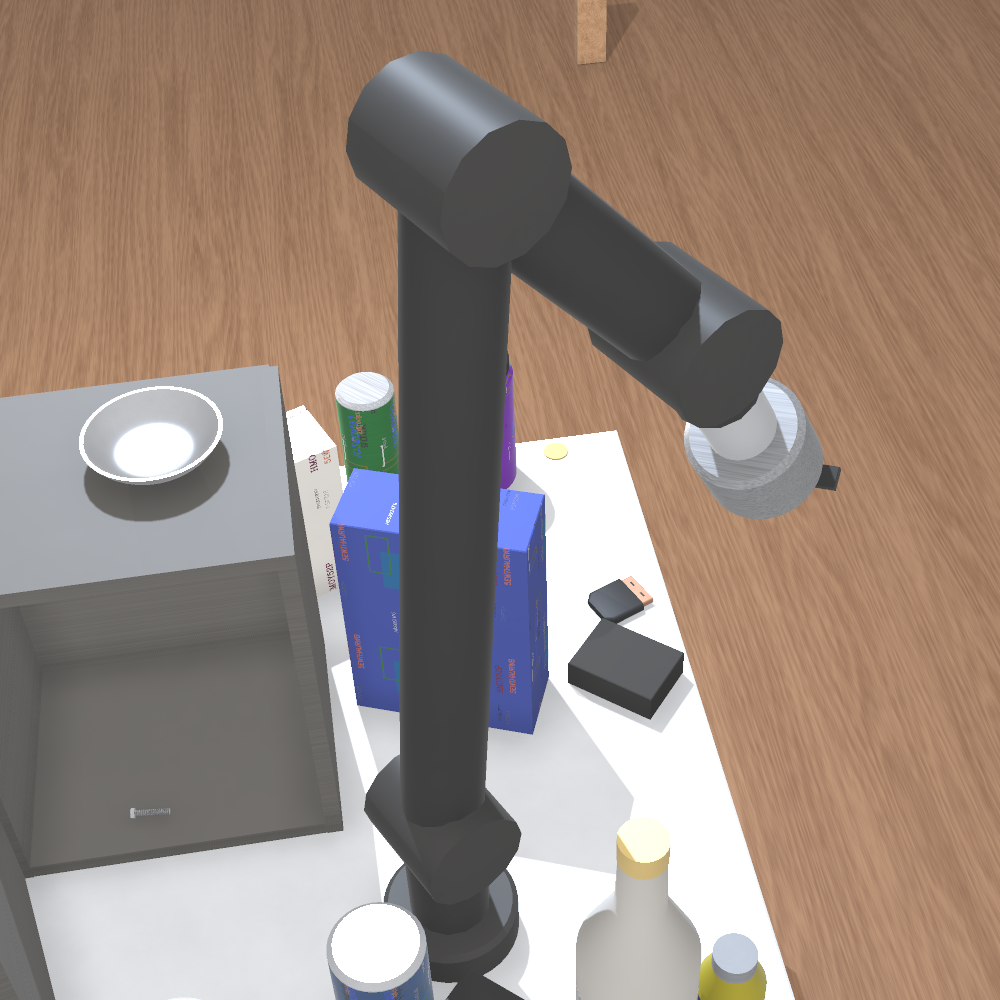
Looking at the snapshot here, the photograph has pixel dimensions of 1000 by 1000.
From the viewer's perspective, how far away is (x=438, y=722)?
3.274 ft

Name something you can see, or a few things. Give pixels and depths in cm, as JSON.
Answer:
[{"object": "plug", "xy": [619, 600], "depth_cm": 141.7}, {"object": "bowl", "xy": [151, 435], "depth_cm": 113.3}]

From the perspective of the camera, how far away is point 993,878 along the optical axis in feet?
6.60

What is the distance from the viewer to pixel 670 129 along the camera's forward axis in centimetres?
330.1

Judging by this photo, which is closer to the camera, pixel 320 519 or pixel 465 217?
pixel 465 217

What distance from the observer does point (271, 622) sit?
4.520 ft

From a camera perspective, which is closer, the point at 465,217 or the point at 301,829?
the point at 465,217

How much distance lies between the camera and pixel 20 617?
1319 mm

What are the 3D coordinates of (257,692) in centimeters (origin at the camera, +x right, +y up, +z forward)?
(-20.4, -16.2, 135.2)

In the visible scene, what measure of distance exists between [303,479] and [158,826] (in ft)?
1.00

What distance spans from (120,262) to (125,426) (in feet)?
6.53

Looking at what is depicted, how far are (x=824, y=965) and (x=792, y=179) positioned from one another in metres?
1.71

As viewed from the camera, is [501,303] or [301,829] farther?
[301,829]

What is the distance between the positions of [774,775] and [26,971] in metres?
1.29

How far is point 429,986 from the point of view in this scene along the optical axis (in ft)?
3.55

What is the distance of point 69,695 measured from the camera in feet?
4.45

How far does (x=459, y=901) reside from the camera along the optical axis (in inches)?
43.32

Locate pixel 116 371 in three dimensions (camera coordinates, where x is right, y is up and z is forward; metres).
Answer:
(-0.667, 0.223, 2.797)
